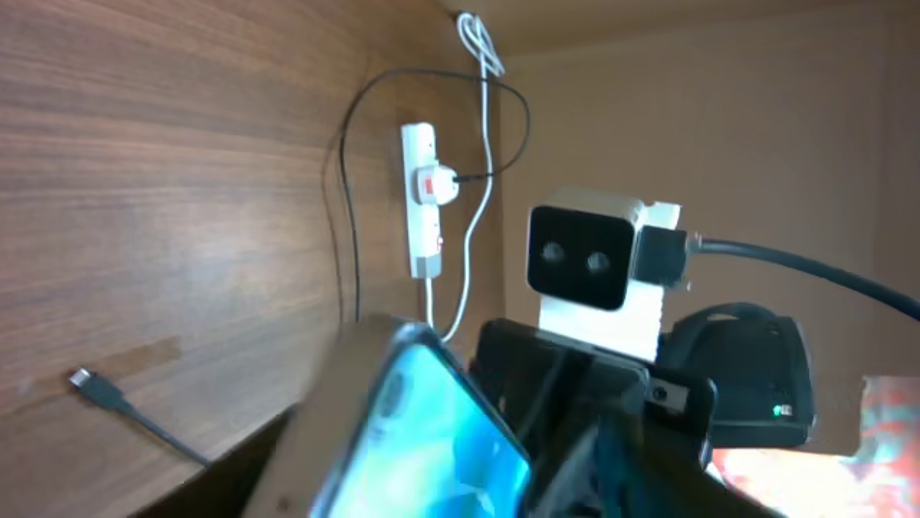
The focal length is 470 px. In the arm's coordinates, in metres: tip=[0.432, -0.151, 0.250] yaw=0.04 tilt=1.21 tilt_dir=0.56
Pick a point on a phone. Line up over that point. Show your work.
Phone: at (430, 430)
Going straight down, the gripper lands at: (456, 425)
Error right in the image ≈ -0.019 m
Error up in the image ≈ 0.005 m
Image right, in the arm's axes = (cos(yaw), sin(yaw)) = (cos(0.04), sin(0.04)) = (0.999, 0.040)
Image up, in the arm's axes = (-sin(yaw), cos(yaw)) = (-0.040, 0.999)
Move = error right × image right + error up × image up = -0.019 × (0.999, 0.040) + 0.005 × (-0.040, 0.999) = (-0.019, 0.004) m
Goal = tip + move = (0.432, -0.151) + (-0.019, 0.004) = (0.413, -0.147) m
Distance to move = √((-0.019)² + 0.004²) = 0.019 m
Lined up before the move (within 0.02 m)? 0.019 < 0.02, so yes
